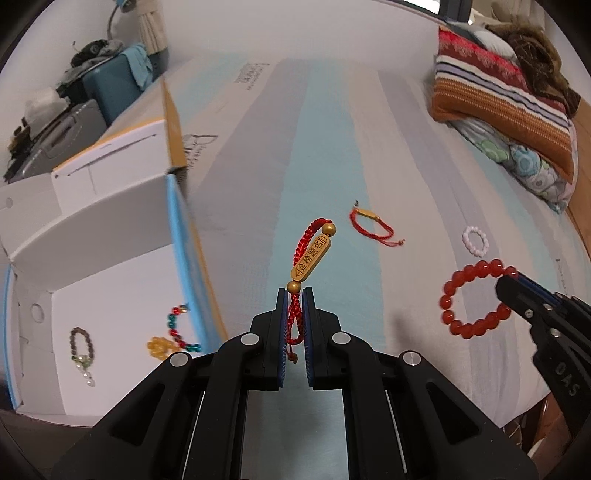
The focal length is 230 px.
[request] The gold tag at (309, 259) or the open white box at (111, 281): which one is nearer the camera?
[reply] the gold tag
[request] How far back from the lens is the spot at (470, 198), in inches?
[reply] 16.0 inches
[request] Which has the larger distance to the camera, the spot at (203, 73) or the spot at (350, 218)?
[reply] the spot at (203, 73)
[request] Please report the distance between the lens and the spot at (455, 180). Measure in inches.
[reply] 17.3 inches
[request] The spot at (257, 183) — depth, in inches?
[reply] 14.9 inches
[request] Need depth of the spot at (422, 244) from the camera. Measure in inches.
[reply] 12.7 inches
